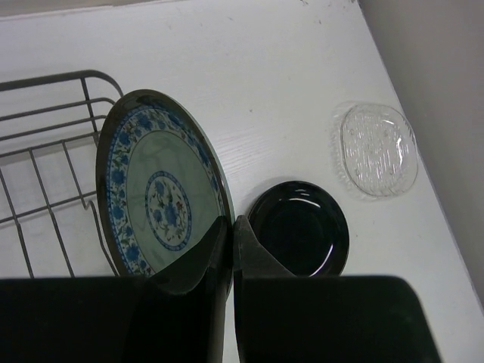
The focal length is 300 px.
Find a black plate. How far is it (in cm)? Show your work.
Position in the image: (296, 219)
Opposite edges: (267, 191), (343, 267)
Size in pixels = √((343 − 267)² + (267 − 191)²) = 107 px
Physical size ≈ 14.4 cm
Depth = focal length × physical size ÷ size in pixels = 300 × 14.4 ÷ 107 = 40.4 cm
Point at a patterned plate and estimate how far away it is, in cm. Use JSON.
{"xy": [163, 193], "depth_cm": 18.8}
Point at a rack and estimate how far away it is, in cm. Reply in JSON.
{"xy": [13, 139], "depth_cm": 31.3}
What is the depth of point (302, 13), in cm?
46.0
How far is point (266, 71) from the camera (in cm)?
42.3
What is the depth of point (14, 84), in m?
0.22
